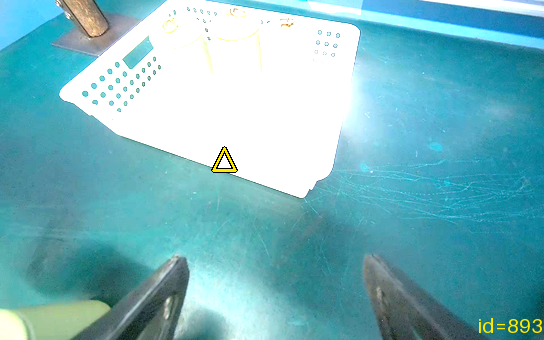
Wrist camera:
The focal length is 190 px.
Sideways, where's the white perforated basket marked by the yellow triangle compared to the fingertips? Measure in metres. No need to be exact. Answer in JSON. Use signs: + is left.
{"left_m": 0.06}
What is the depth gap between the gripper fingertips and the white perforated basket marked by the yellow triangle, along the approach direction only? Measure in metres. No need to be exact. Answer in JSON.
{"answer_m": 0.15}
